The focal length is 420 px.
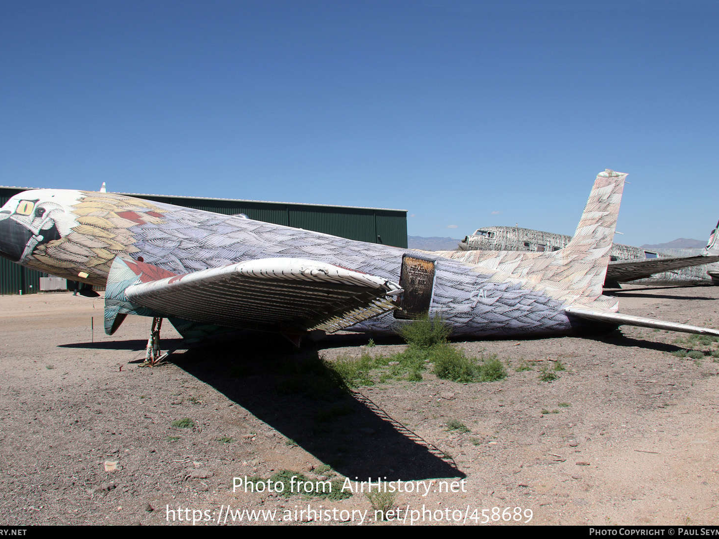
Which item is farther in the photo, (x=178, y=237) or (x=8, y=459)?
(x=178, y=237)

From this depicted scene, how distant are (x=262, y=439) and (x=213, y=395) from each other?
1.72 metres

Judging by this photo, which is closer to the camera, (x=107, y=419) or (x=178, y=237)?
(x=107, y=419)

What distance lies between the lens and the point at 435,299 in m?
9.34

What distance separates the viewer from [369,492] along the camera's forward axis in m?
3.40

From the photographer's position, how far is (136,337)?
1091 centimetres

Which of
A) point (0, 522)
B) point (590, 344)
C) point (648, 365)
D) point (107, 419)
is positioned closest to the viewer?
point (0, 522)

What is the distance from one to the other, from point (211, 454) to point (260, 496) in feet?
3.12

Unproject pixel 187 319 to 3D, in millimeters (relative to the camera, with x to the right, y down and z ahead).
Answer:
(-2770, 799, 6671)

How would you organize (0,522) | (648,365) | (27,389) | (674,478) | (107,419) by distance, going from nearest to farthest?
1. (0,522)
2. (674,478)
3. (107,419)
4. (27,389)
5. (648,365)

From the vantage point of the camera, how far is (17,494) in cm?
319

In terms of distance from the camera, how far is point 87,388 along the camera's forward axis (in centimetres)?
590

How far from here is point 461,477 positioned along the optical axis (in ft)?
12.1

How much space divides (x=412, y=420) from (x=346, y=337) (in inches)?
196

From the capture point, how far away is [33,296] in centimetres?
2365

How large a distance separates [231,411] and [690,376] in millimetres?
7064

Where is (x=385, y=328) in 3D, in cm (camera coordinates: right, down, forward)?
(57, 134, 946)

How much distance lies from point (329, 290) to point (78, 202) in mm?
8354

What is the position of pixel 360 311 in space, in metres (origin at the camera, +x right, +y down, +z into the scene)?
(0.01, 0.43, 4.27)

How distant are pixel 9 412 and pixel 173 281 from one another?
3095mm

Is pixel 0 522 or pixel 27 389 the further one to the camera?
pixel 27 389

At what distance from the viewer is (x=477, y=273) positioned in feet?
31.6

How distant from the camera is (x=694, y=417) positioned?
16.4ft
